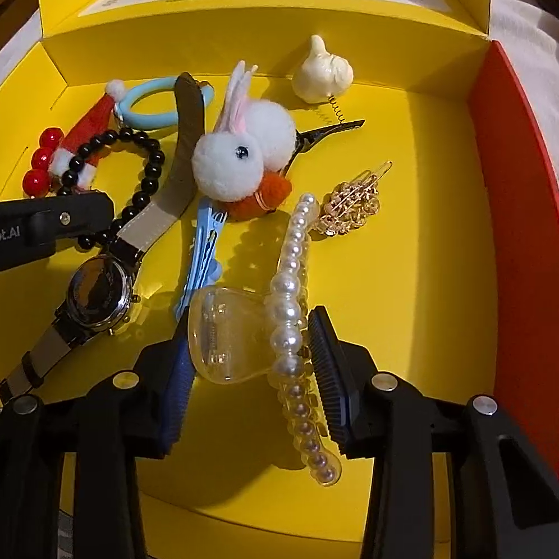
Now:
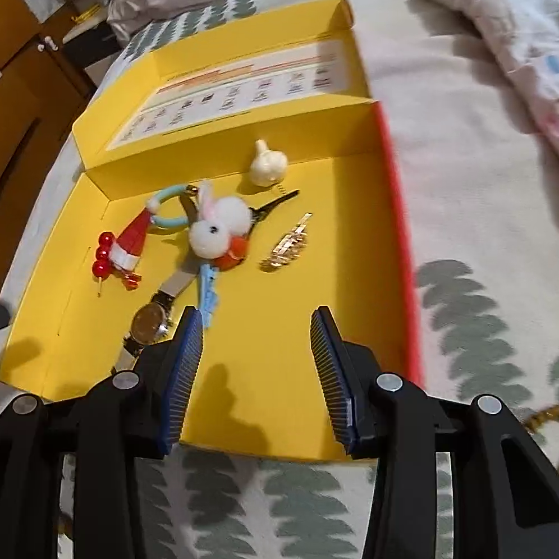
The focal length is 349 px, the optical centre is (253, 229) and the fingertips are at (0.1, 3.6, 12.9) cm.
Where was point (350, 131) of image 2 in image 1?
[444, 65]
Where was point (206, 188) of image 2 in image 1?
[241, 79]
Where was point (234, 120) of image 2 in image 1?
[284, 0]
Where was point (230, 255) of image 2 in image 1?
[257, 201]
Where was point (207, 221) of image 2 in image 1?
[233, 136]
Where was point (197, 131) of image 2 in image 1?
[222, 2]
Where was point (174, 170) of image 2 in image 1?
[173, 54]
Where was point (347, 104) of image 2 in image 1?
[454, 29]
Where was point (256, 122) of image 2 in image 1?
[320, 9]
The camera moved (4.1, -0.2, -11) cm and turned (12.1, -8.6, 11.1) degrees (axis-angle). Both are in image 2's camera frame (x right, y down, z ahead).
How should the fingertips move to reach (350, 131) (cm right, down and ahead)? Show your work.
Match in image 1: (444, 65)
Lens distortion: too large to triangulate
Depth by eye: about 28.1 cm
Right of the camera: about 8.2 cm
Down from the camera: about -8.4 cm
Offset = (right, down, depth) - fingertips = (8.2, -8.4, 28.1) - (0.1, 3.6, 12.9) = (8.1, -12.0, 15.2) cm
Would the fingertips close on that exact spot? no
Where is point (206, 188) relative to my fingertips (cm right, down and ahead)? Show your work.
Match in image 1: (241, 79)
Lens distortion: small
Without the rotation = (241, 79) rotated by (-12.1, 8.6, -11.1) degrees = (272, 160)
Shift in x = 272 - 206 = 66 px
Pixels from centre = 272 - 253 = 19 px
Depth = (focal length * move right - pixels from centre * move ahead) / shift = (349 * 4.1 - 19 * (-11)) / 66 = (1430.9 - (-209)) / 66 = 1639.9 / 66 = 24.8 cm
Right of the camera = (x - centre x) * depth / focal length = (206 - 253) * 24.8 / 349 = -3.3 cm
Down from the camera = (y - centre y) * depth / focal length = (188 - 229) * 24.8 / 349 = -2.9 cm
Offset = (right, down, depth) - fingertips = (-3.3, -2.9, 24.8) - (0.1, 3.6, 12.9) = (-3.4, -6.5, 11.9) cm
Would the fingertips close on that exact spot? no
